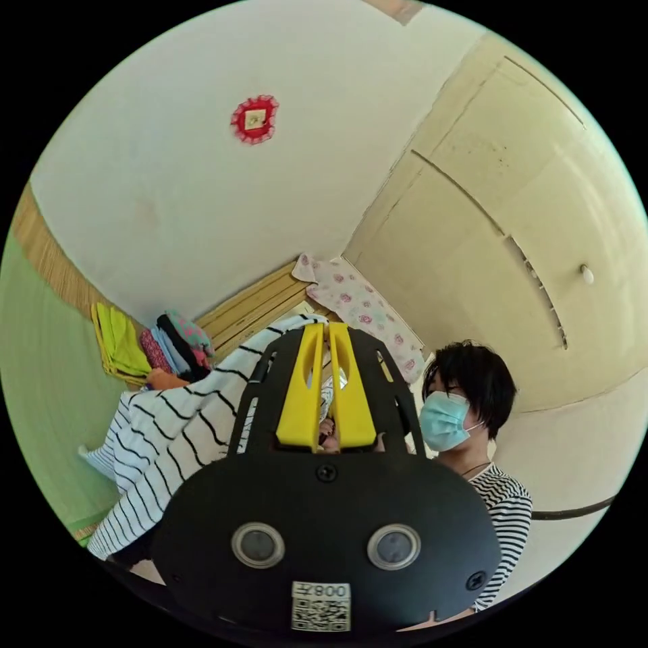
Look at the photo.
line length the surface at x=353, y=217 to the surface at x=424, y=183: 3.0 ft
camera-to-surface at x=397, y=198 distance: 5.7 ft
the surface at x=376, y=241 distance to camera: 7.6 ft
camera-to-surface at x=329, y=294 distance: 6.5 ft
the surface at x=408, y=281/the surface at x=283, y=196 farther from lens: the surface at x=408, y=281
